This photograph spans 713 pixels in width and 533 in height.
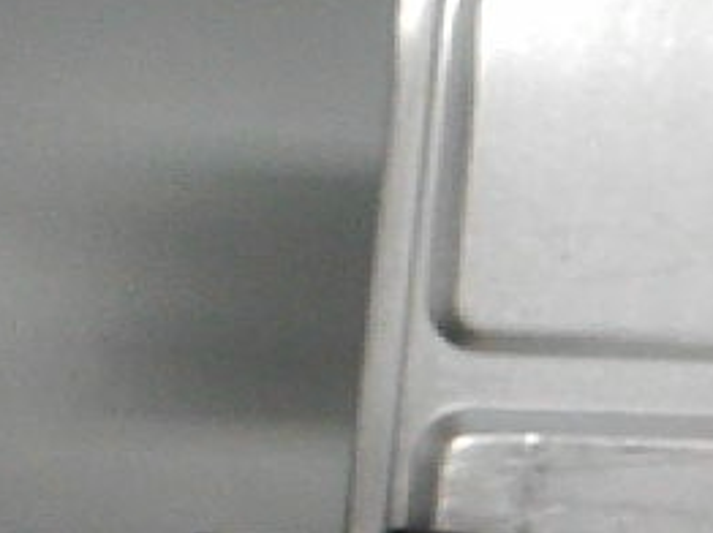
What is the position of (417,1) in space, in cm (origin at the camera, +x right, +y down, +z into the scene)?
(0.6, -2.5, 12.7)

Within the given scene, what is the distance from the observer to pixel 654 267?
13.7 cm

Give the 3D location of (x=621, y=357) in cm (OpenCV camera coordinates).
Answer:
(2.7, 0.9, 13.8)

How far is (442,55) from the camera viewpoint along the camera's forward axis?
12.8 cm

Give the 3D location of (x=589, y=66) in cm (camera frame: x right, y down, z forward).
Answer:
(2.3, -2.0, 13.2)

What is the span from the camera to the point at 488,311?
0.439 ft

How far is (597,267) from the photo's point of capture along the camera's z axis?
0.446ft

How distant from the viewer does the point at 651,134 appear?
5.33 inches

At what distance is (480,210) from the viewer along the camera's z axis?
133 mm

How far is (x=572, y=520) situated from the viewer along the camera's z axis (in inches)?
5.44

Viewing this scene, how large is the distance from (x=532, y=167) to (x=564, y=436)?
0.028 m

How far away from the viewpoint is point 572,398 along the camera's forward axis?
0.448 feet

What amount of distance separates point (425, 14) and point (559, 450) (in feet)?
0.151

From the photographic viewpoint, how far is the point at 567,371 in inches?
5.36
